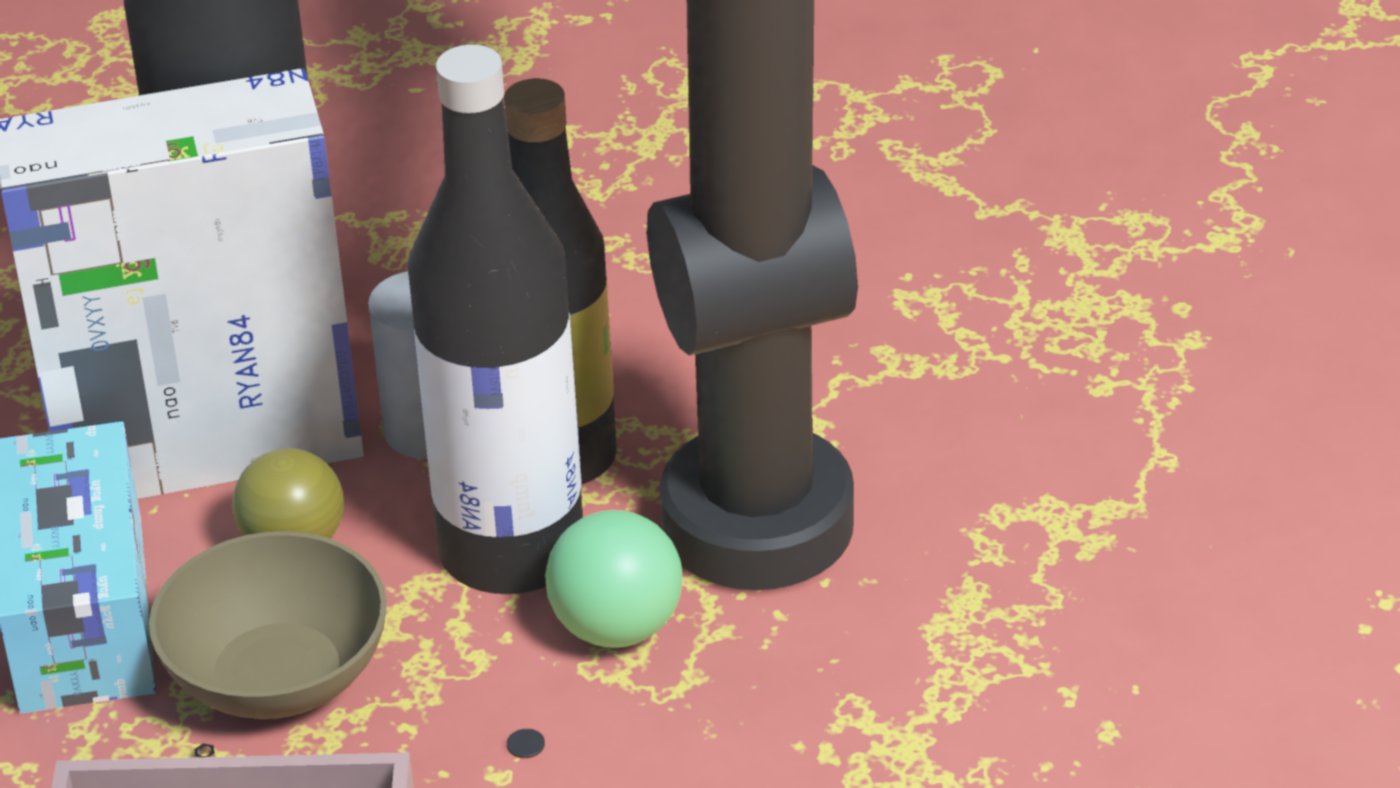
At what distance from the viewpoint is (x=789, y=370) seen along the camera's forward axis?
169.3 cm

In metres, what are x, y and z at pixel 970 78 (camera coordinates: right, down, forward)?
(0.163, -0.190, 2.092)

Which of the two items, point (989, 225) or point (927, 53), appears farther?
point (927, 53)

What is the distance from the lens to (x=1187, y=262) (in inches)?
76.77

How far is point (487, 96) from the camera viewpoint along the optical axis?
1.591 meters

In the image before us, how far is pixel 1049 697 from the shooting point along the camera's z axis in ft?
5.557

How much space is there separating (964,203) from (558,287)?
1.334ft

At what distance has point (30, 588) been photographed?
1676mm

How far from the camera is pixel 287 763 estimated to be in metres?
1.623

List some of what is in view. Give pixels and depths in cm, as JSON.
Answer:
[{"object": "bowl", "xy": [269, 623], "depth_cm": 174.2}, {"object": "box", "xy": [73, 569], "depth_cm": 168.5}]

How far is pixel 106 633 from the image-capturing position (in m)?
1.682

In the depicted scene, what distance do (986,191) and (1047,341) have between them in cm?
13.9

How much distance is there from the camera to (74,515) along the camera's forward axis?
5.626 feet

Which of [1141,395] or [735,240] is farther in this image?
[1141,395]

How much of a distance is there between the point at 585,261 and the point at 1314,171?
500mm

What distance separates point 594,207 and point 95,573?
443mm

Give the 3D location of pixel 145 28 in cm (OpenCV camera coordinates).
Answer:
(-27.9, -18.4, 174.4)

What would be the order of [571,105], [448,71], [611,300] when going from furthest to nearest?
[571,105] → [611,300] → [448,71]
